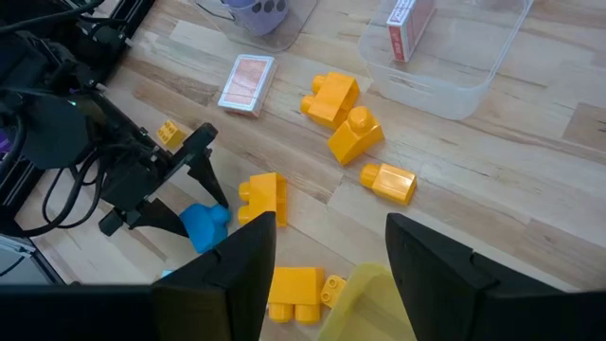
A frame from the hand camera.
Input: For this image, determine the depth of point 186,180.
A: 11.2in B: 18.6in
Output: B: 18.6in
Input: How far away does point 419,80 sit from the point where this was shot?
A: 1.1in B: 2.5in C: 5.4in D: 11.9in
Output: D: 11.9in
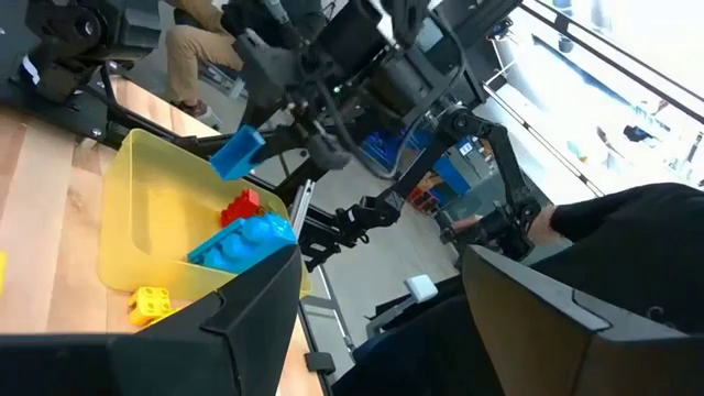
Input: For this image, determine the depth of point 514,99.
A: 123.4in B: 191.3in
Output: B: 191.3in
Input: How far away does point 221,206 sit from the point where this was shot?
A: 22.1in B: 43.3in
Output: A: 22.1in
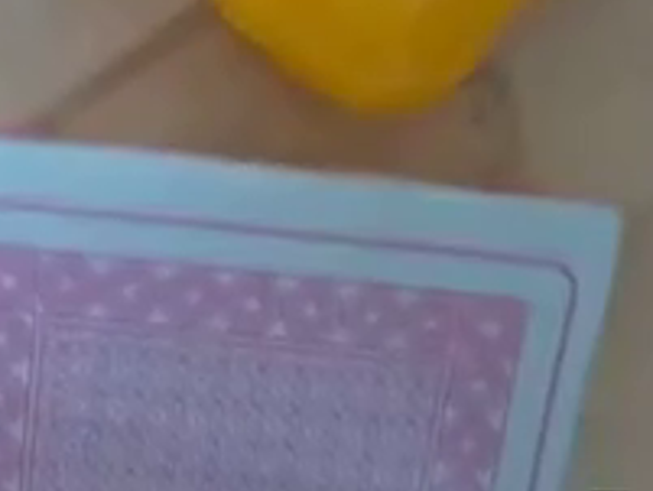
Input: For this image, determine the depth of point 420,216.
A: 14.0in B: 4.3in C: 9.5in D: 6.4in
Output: B: 4.3in
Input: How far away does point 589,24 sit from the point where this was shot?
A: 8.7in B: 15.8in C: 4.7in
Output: C: 4.7in
